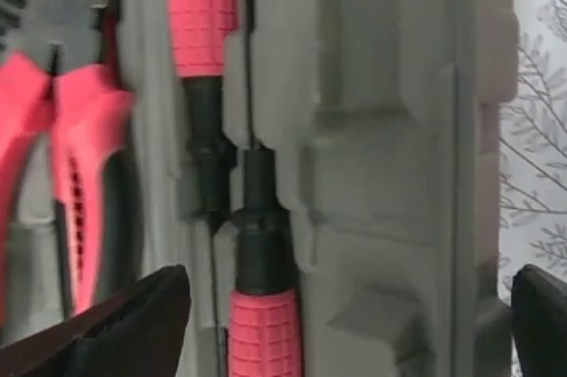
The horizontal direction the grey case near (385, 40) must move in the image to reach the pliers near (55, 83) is left.
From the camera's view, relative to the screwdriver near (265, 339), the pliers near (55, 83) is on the left.
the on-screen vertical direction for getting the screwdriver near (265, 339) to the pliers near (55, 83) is up
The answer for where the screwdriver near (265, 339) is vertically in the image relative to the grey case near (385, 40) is down.
